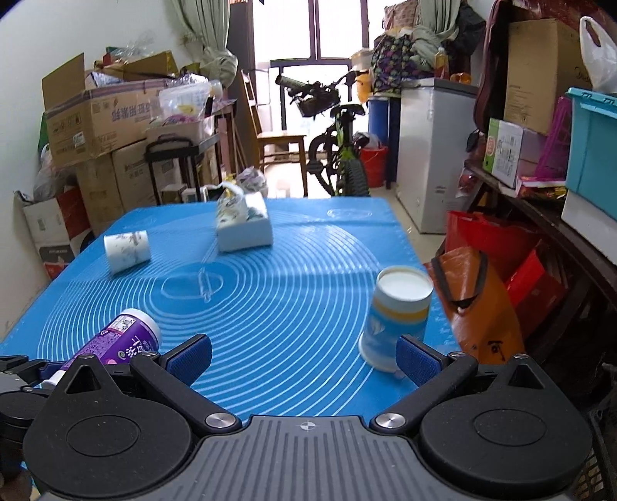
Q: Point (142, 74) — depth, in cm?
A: 83 cm
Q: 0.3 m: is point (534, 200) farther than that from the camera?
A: Yep
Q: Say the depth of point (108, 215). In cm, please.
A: 85 cm
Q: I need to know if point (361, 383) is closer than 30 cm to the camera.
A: Yep
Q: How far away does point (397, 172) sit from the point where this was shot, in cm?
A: 185 cm
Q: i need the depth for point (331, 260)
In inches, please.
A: 17 in
